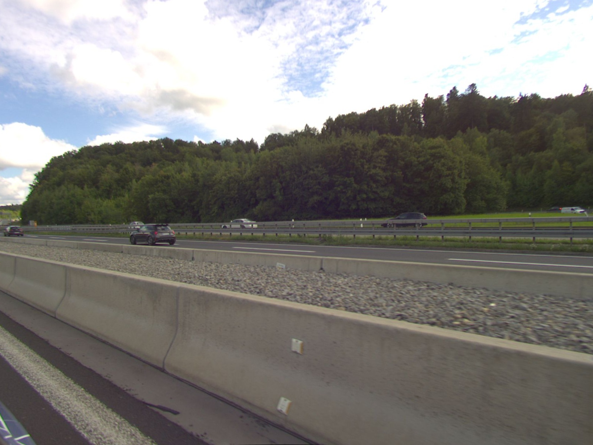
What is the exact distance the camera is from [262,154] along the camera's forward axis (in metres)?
78.3

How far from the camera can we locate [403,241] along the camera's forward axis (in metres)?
20.1

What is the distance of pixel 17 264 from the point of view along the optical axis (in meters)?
8.23

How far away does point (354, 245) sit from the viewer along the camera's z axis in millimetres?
21742

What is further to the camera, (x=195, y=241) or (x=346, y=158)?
(x=346, y=158)

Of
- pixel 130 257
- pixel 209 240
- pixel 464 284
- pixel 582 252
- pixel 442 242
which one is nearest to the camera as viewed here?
pixel 464 284

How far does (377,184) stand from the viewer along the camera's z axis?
63.5 m

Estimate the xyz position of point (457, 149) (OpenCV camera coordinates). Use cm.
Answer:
(3024, -1345, 7070)

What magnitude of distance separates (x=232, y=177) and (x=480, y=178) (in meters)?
47.8

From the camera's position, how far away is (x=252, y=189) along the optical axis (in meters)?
71.7

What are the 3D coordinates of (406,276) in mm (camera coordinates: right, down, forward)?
(1429, 690, 4891)

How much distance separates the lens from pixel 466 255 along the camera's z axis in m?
14.9

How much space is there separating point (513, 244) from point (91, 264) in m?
17.4

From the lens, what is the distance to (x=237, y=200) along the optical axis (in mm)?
73070

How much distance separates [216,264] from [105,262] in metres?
2.93

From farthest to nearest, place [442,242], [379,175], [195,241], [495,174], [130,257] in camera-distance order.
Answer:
[495,174] → [379,175] → [195,241] → [442,242] → [130,257]

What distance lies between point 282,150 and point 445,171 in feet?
95.4

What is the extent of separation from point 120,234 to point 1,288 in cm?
3908

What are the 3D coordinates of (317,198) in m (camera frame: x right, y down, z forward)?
(3.51, -3.95, 63.56)

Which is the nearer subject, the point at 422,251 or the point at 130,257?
the point at 130,257

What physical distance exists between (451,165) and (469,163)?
1422 centimetres

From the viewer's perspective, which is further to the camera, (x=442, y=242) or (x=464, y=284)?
(x=442, y=242)

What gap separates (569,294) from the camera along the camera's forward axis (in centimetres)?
374
